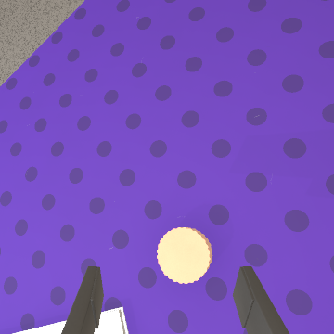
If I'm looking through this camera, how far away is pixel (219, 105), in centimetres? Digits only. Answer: 23.2
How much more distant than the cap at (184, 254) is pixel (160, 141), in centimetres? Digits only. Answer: 5.0
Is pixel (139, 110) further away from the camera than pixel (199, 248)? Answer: Yes.
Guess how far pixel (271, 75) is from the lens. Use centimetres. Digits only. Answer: 22.6
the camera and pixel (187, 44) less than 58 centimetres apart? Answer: Yes.
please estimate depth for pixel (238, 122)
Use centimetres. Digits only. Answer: 22.4
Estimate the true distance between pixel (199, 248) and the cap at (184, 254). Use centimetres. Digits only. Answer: 1.2
